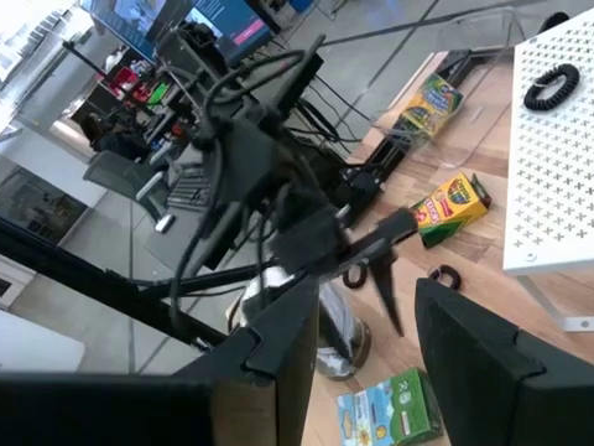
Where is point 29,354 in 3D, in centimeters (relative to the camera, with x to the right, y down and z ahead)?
(-237.2, 117.3, 375.2)

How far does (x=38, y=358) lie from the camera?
12.439 feet

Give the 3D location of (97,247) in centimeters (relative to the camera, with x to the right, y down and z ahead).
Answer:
(-234.6, 28.5, 494.0)

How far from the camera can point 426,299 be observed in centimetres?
9.2

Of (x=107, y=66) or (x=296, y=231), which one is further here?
(x=107, y=66)

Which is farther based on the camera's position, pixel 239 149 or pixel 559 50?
pixel 559 50

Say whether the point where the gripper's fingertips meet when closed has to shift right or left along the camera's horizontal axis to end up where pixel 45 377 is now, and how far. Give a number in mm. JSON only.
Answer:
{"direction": "left", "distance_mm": 42}

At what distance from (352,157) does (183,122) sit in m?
3.037

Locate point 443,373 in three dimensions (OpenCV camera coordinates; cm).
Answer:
(3.1, 3.2, 8.3)

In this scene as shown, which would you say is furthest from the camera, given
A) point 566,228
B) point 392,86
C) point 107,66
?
point 107,66

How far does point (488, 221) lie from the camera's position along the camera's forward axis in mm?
535

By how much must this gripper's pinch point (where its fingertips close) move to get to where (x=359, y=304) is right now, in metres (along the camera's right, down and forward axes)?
(0.080, 0.109, 0.524)

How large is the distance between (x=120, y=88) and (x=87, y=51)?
812mm

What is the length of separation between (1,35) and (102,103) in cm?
141.5

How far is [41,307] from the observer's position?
5.075 m

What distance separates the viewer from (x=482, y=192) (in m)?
0.559

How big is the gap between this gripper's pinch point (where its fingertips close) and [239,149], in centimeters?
24.9

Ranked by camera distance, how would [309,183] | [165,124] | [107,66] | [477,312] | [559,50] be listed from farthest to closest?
[107,66], [165,124], [559,50], [309,183], [477,312]

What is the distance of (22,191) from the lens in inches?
202.14

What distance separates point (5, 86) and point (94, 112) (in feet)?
3.989

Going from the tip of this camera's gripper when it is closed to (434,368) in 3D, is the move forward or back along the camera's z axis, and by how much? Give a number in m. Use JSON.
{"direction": "back", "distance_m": 0.020}

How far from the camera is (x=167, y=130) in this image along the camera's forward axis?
3.681 m

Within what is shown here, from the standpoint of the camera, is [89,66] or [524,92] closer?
[524,92]

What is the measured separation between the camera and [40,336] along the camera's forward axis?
153.86 inches

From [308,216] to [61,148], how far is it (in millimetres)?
5665

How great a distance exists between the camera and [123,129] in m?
3.715

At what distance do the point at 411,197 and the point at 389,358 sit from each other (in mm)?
284
